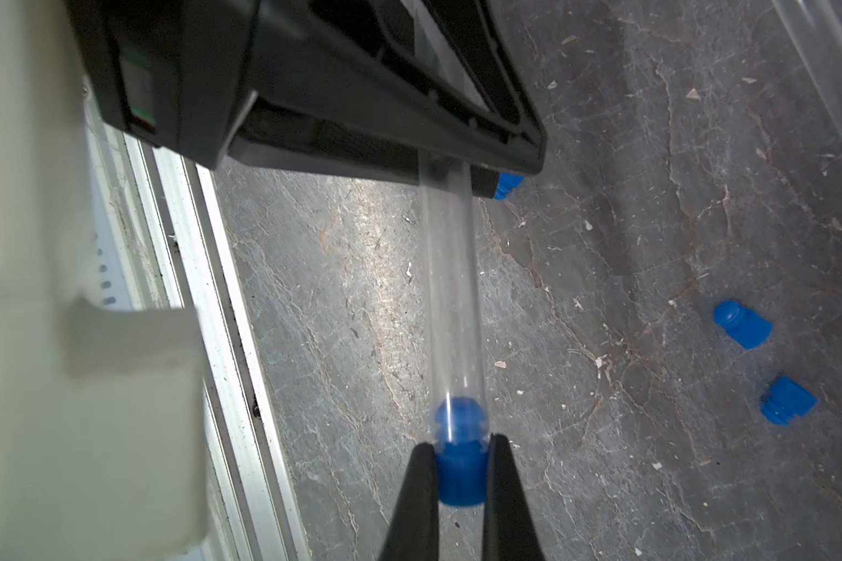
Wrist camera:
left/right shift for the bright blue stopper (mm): 2 to the right
